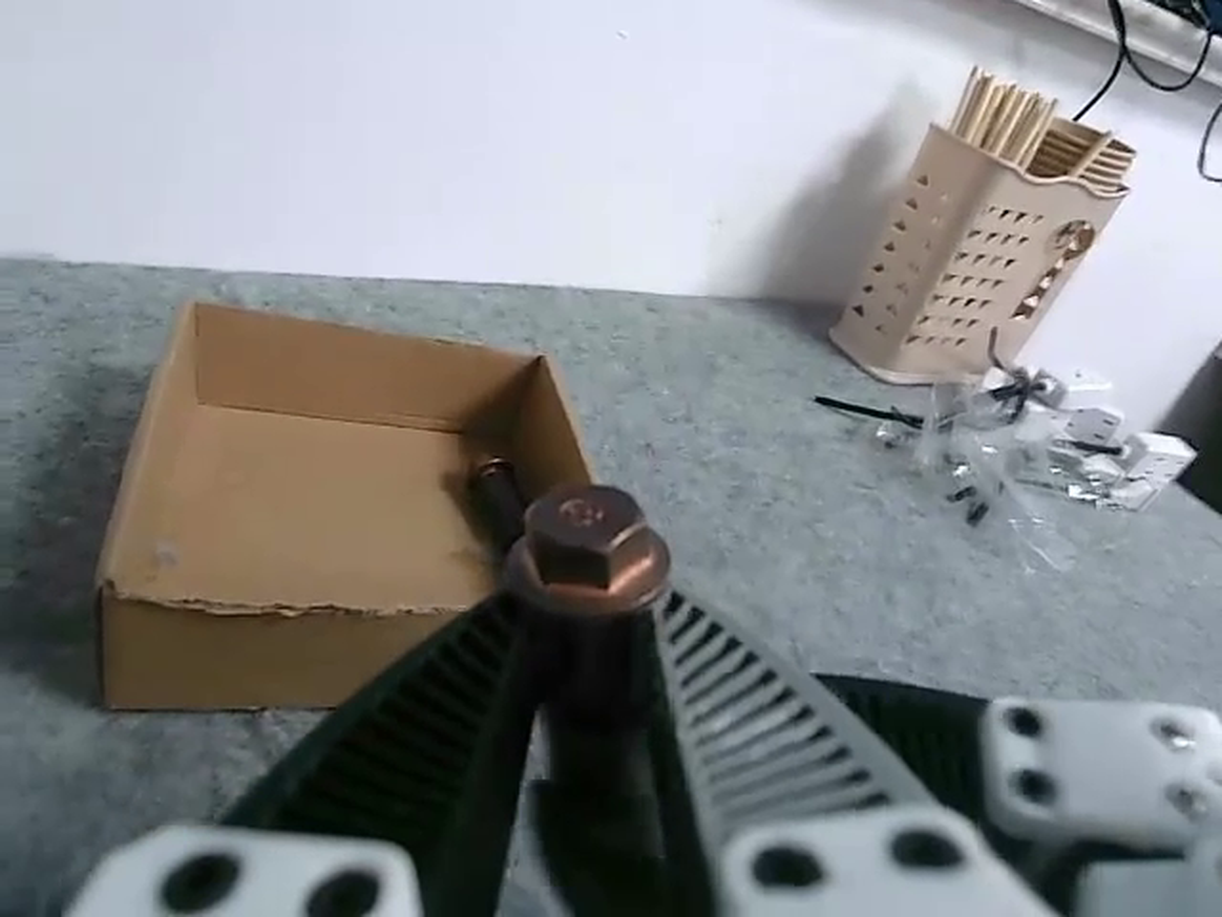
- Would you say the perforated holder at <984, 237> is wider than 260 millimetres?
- no
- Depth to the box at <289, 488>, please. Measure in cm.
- The camera is 32.4 centimetres from the box at <289, 488>.
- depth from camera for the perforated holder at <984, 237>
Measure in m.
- 0.575 metres from the camera.
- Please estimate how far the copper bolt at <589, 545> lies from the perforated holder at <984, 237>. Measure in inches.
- Looks like 21.6 inches.
